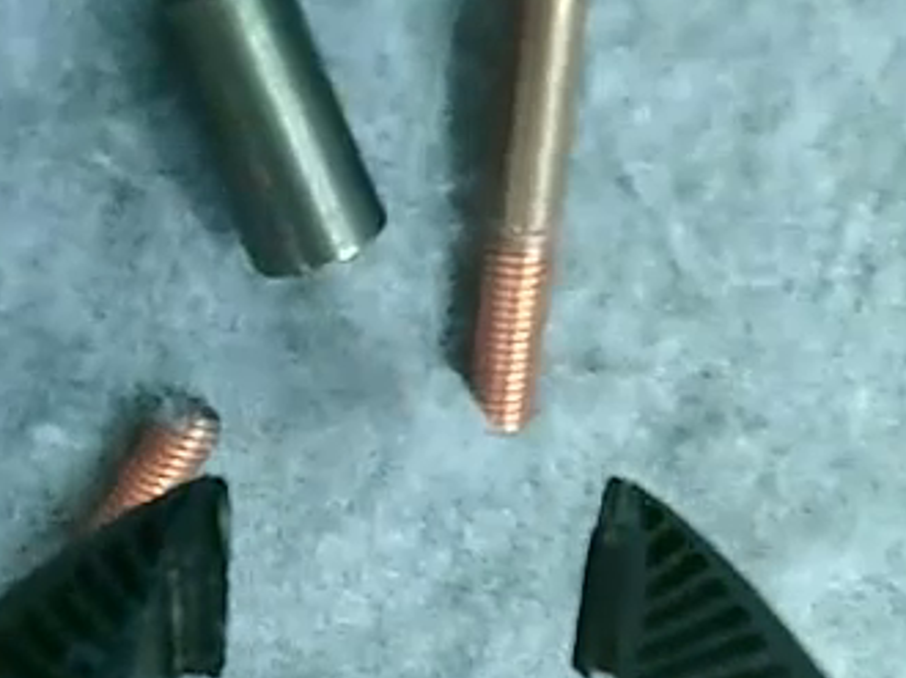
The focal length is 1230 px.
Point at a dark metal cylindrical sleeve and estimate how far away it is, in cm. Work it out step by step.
Pixel: (308, 209)
Edges: (218, 145), (334, 97)
Size in the image = √((334 − 218)² + (145 − 97)²) = 126 px
Real size ≈ 1.5 cm
Distance from the camera = focal length × real size ÷ size in the image = 1230 × 1.5 ÷ 126 = 14.6 cm
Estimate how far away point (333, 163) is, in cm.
14.4
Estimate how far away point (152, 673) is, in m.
0.107
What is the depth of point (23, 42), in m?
0.148
